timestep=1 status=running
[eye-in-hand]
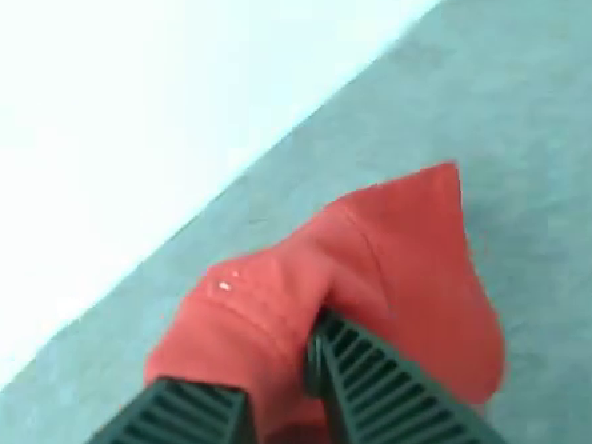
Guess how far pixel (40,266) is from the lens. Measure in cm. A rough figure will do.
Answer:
49 cm
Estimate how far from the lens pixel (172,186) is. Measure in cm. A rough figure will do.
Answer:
52 cm
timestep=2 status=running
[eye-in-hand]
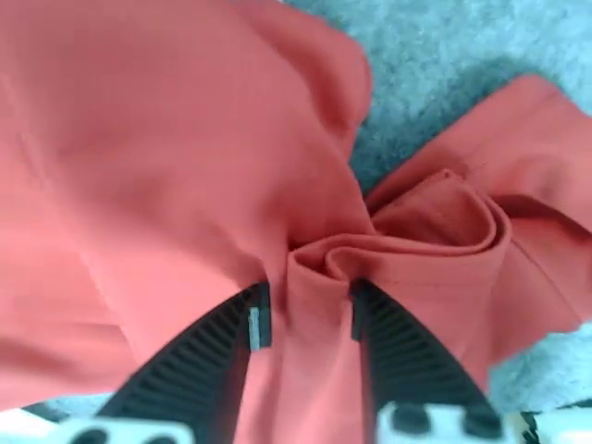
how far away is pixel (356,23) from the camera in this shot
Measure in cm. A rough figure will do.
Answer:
12 cm
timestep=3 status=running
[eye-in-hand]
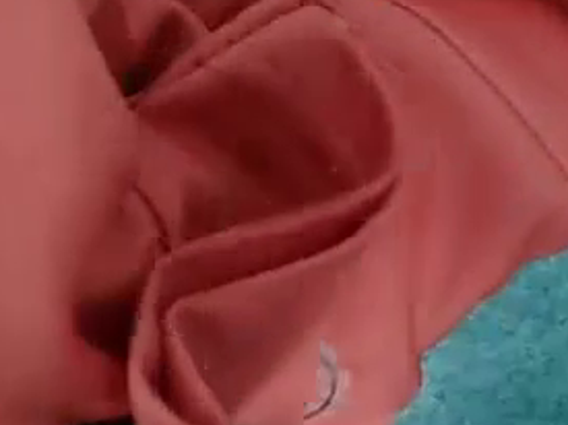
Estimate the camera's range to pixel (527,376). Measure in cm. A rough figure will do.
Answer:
20 cm
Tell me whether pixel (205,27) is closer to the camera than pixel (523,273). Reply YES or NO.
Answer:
YES
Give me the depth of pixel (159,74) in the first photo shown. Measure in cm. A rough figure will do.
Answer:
46 cm
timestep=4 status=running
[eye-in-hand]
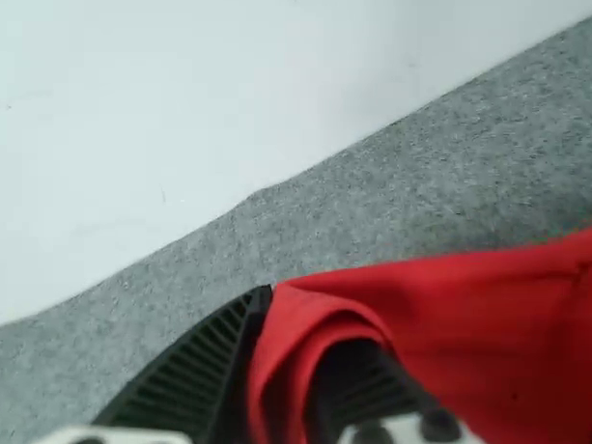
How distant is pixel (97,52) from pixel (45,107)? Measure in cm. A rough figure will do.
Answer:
6 cm
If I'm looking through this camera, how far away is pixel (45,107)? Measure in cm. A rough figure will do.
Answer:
29 cm
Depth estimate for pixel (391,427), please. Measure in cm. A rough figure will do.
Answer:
8 cm
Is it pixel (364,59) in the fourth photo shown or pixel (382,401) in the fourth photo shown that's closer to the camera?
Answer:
pixel (382,401) in the fourth photo shown
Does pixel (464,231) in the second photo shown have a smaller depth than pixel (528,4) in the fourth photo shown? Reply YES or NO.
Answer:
YES
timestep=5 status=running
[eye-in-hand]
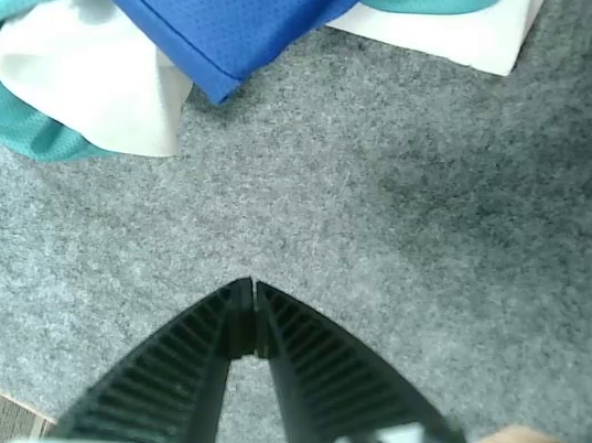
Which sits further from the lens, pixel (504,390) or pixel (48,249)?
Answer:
pixel (48,249)
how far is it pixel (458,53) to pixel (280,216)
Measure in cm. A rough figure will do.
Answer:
8 cm
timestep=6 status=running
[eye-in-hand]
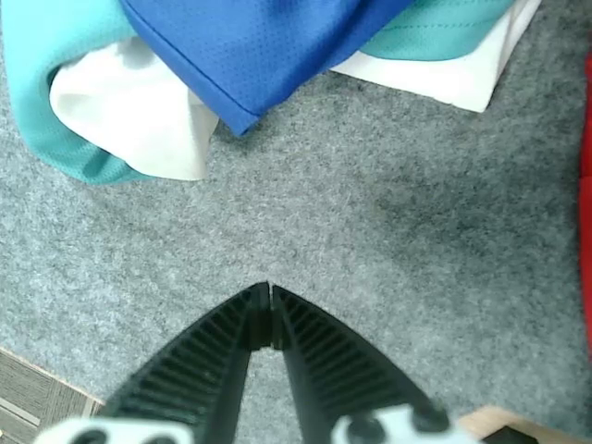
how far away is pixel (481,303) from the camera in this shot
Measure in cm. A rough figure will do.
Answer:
17 cm
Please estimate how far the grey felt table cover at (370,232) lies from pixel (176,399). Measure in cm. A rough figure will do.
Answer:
11 cm
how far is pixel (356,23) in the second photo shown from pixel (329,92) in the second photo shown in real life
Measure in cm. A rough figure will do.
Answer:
2 cm
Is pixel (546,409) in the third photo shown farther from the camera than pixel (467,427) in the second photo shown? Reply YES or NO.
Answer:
YES
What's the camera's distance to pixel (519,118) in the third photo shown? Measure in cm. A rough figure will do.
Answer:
15 cm
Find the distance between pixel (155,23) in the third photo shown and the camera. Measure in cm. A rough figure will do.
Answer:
15 cm
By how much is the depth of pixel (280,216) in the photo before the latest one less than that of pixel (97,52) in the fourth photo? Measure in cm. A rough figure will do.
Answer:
8 cm
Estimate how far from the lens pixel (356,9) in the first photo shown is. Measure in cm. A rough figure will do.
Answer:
51 cm
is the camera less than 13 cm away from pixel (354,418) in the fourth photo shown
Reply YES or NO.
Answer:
YES
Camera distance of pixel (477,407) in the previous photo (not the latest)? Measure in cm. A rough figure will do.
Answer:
18 cm
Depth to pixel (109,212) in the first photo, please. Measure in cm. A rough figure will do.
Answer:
50 cm
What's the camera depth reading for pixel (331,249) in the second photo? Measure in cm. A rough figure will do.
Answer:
13 cm
